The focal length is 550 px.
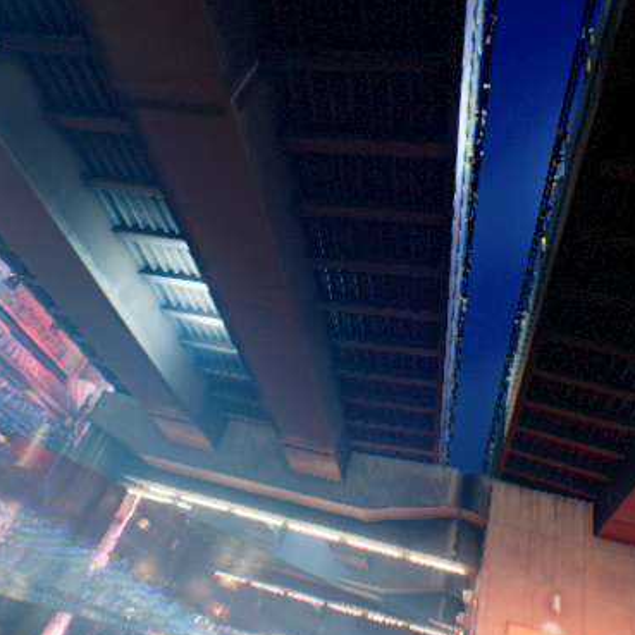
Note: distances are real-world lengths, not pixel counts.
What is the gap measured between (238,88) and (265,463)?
55.2 feet

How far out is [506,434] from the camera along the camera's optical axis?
18.0 meters

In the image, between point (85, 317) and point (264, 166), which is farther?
point (85, 317)

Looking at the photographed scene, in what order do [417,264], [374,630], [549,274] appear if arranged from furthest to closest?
[374,630], [417,264], [549,274]

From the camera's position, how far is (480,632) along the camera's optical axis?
58.8 ft

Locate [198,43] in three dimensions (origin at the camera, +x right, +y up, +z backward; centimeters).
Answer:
(-171, 401, -792)

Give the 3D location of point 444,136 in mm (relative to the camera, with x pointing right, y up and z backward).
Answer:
(2427, 3434, -9987)

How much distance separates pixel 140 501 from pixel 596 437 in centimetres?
4480

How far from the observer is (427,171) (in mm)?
10587

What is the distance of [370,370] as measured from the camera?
685 inches

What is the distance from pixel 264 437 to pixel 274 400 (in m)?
6.24

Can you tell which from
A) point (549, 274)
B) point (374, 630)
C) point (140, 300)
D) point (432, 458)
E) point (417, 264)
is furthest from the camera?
point (374, 630)

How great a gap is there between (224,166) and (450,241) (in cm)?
500

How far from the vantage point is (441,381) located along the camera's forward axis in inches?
651

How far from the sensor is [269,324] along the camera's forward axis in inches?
547

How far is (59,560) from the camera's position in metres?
23.3

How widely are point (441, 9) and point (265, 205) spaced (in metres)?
4.65

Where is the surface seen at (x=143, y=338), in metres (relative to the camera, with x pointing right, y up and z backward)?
(-5.13, -0.54, -17.22)

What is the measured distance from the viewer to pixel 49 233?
13.6m

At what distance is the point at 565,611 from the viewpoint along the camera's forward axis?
17792 mm

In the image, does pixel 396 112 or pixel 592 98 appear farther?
pixel 396 112

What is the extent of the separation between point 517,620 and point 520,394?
769 cm

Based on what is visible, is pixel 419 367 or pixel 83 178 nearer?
pixel 83 178
